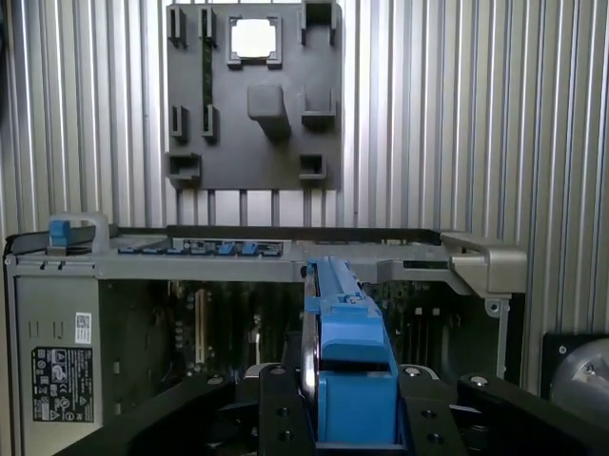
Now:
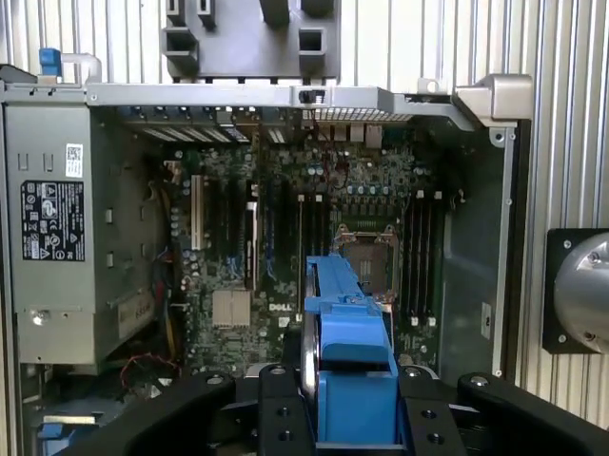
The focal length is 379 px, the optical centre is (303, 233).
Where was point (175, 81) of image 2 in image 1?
[178, 193]
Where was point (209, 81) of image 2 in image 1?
[212, 194]
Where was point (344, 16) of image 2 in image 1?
[345, 132]
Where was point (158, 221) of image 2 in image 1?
[163, 338]
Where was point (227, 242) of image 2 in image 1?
[231, 351]
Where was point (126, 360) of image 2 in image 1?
out of view
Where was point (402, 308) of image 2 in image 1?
hidden
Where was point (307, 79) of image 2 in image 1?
[308, 190]
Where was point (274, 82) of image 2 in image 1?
[275, 195]
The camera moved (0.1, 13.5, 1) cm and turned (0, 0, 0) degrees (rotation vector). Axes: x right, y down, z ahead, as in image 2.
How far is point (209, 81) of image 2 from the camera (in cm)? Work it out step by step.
Same point in image 1: (212, 194)
Lens distortion: small
Without the rotation = (212, 194) rotated by (0, 0, 0) degrees = (212, 194)
Shift in y = 194 - 81 = 113 px
Pixels from centre = 194 - 233 = -39 px
Depth = (focal length * move down - pixels from centre * move ahead) / shift = (379 * 13.5 - (-39) * 1) / 113 = (5116.5 - (-39)) / 113 = 5155.5 / 113 = 45.6 cm
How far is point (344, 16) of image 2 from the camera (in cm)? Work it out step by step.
Same point in image 1: (345, 132)
Lens distortion: small
Without the rotation = (345, 132) rotated by (0, 0, 0) degrees = (345, 132)
Shift in y = 132 - 16 = 116 px
Pixels from centre = 132 - 233 = -101 px
Depth = (focal length * move down - pixels from centre * move ahead) / shift = (379 * 13.5 - (-101) * 1) / 116 = (5116.5 - (-101)) / 116 = 5217.5 / 116 = 45.0 cm
